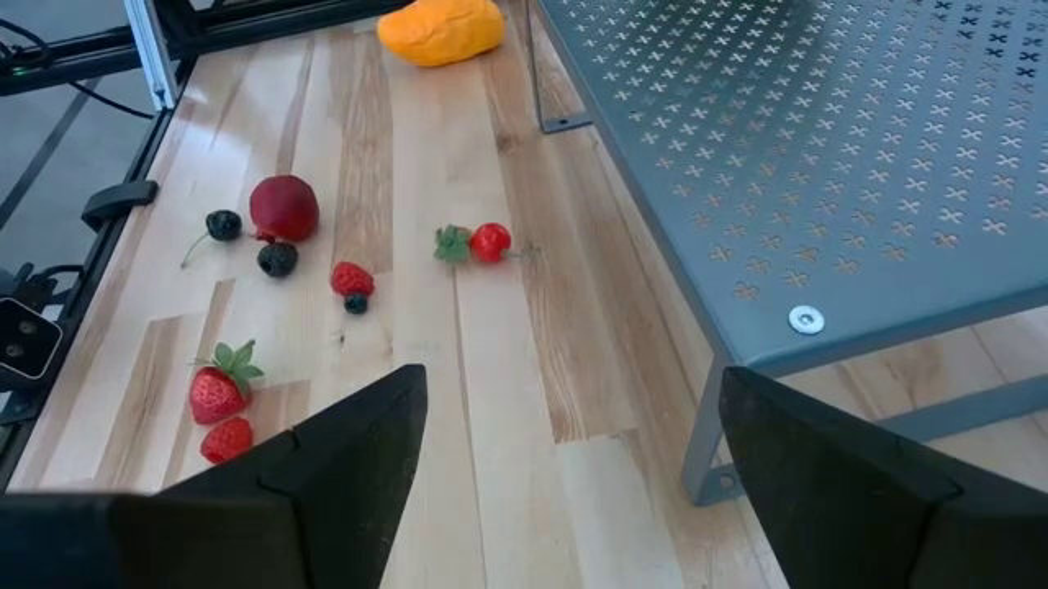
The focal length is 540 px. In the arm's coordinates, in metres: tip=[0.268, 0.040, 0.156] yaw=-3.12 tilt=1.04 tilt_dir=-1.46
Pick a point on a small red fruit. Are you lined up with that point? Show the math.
Small red fruit: at (220, 390)
Going straight down, the gripper lands at: (604, 568)
Offset right in the picture ~ -0.205 m
Offset up in the picture ~ 0.091 m
Picture right, in the arm's axes = (cos(yaw), sin(yaw)) = (cos(-3.12), sin(-3.12)) = (-1.000, -0.022)
Picture up, in the arm's axes = (-sin(yaw), cos(yaw)) = (0.022, -1.000)
Move = offset right * picture right + offset up * picture up = -0.205 * (-1.000, -0.022) + 0.091 * (0.022, -1.000) = (0.207, -0.086) m
Goal = tip + move = (0.268, 0.040) + (0.207, -0.086) = (0.475, -0.046) m
Distance to move = sqrt(0.207**2 + (-0.086)**2) = 0.224 m
Lined up (within 0.02 m)? 0.224 >= 0.02, so no
